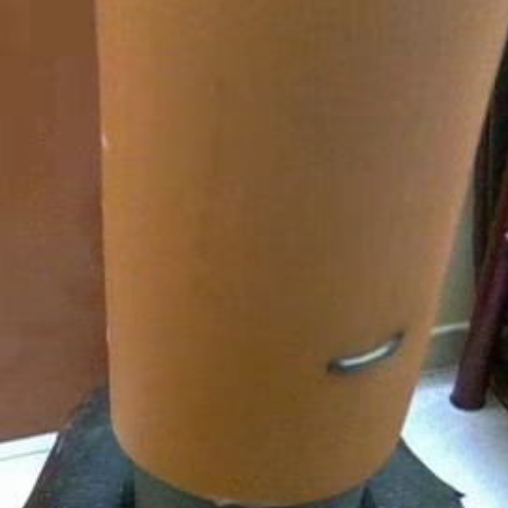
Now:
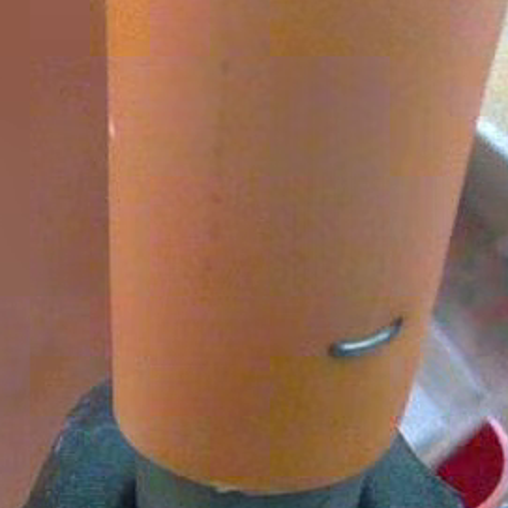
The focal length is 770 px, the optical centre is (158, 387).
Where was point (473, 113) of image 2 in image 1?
on the gripper
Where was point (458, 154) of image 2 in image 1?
on the gripper
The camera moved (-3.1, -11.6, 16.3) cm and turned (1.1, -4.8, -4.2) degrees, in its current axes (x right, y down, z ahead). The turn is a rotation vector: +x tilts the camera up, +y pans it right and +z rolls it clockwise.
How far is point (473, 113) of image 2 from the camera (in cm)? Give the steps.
Same point in image 1: it moves with the camera, so can't triangulate
Estimated depth ~ 5.7 cm
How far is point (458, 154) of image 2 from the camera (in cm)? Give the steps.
Same point in image 1: it moves with the camera, so can't triangulate
Estimated depth ~ 5.7 cm
